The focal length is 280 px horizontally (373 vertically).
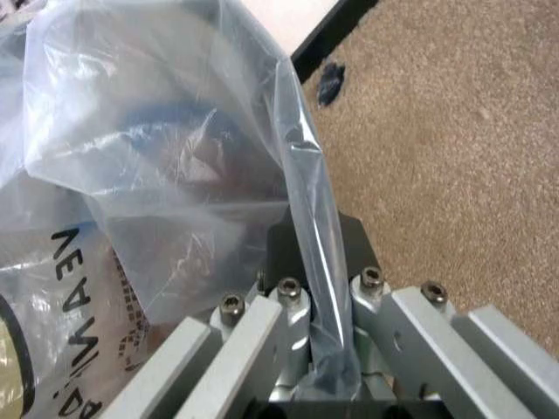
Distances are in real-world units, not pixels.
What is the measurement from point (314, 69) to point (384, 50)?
0.11 m

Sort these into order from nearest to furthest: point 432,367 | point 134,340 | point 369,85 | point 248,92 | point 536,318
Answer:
point 432,367 < point 248,92 < point 134,340 < point 536,318 < point 369,85

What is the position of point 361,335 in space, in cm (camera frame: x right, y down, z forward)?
(2.8, 3.1, 9.3)

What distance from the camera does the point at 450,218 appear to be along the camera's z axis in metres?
0.34

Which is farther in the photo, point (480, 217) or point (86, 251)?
point (480, 217)

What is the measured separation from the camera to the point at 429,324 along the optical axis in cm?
7.1

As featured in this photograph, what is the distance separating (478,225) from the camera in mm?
318

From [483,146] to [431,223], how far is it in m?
0.09

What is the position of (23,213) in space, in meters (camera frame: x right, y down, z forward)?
(-0.138, 0.001, 0.153)

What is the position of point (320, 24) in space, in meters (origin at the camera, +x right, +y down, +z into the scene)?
(0.067, -0.215, 0.432)

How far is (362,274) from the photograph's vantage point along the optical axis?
9.5cm

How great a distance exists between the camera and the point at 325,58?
46.6cm

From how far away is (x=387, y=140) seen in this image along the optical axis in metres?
0.40

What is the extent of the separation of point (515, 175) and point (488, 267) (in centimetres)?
8.2

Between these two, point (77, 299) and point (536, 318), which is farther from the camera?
point (536, 318)

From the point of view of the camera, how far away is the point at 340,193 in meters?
0.42

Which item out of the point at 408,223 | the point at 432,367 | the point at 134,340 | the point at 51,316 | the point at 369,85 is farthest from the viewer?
the point at 369,85

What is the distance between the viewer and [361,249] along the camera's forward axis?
109mm

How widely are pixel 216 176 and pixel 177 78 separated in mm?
44

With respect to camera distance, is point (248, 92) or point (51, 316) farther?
point (51, 316)

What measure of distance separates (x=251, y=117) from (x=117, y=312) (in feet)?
0.43

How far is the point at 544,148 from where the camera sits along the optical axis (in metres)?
0.30

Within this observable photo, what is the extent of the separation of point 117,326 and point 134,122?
10.3cm
